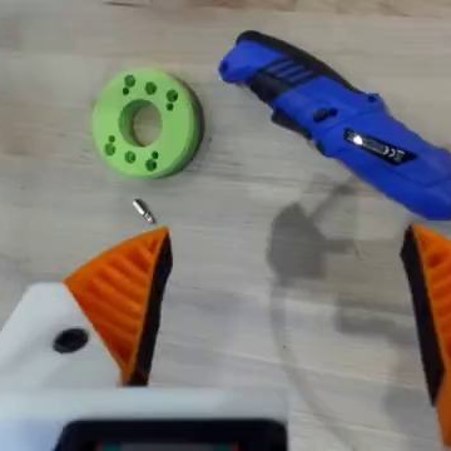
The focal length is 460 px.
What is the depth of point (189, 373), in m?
0.395
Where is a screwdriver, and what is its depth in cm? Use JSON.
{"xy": [348, 125], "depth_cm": 31.2}
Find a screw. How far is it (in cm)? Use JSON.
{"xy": [144, 212], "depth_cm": 39.1}
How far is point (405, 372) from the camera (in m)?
0.360
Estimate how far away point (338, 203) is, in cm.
36.1
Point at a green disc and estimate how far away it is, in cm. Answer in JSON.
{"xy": [149, 119], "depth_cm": 38.5}
